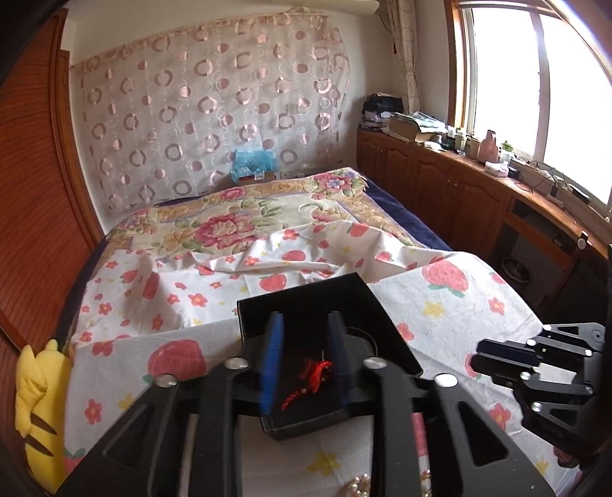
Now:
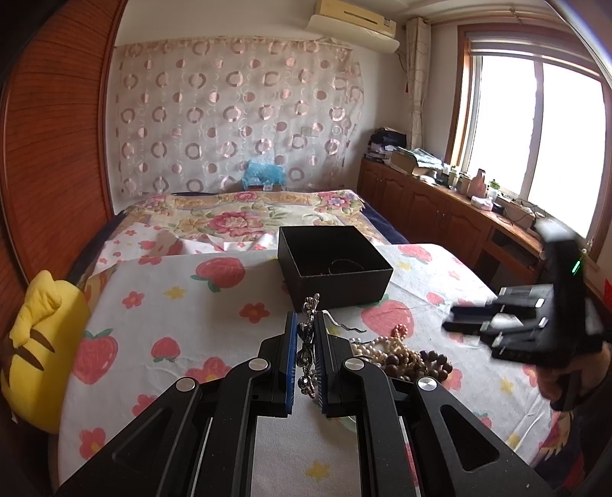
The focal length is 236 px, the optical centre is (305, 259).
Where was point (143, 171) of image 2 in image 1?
[126, 183]
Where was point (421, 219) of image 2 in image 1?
[431, 190]
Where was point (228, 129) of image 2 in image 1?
[207, 122]
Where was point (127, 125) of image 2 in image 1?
[99, 141]
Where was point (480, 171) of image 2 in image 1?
[490, 132]
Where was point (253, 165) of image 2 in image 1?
[240, 154]
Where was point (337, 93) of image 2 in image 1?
[319, 63]
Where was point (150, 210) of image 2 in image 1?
[132, 231]
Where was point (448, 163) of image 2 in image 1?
[452, 124]
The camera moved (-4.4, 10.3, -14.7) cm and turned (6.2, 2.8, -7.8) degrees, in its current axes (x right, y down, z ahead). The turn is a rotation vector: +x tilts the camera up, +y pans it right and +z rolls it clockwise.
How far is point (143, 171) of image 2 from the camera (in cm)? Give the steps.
Same point in image 1: (126, 183)
Lens distortion: too large to triangulate
Depth: about 162.1 cm
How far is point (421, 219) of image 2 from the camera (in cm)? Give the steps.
Same point in image 1: (431, 190)
Lens distortion: too large to triangulate
Depth: about 159.4 cm
